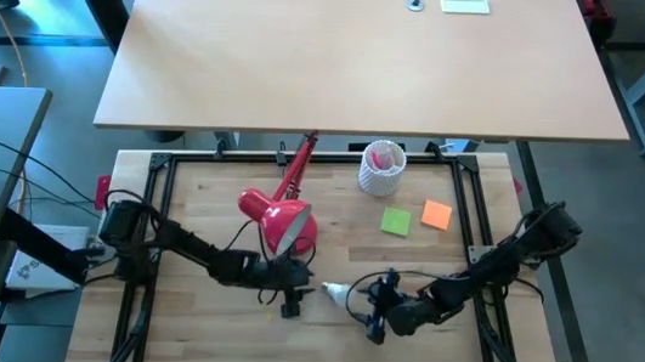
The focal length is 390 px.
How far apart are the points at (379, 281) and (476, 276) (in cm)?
25.4
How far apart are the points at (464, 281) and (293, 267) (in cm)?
37.1
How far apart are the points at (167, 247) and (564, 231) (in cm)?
70.0
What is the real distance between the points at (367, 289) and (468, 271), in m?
0.275
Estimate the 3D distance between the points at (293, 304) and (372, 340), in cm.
20.0
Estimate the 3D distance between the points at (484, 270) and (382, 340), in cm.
28.9
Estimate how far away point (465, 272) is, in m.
0.766
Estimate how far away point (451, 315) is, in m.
0.801
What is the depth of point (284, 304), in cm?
93.7
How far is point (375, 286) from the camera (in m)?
0.876
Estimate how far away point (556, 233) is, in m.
0.668
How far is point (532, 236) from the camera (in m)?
0.730
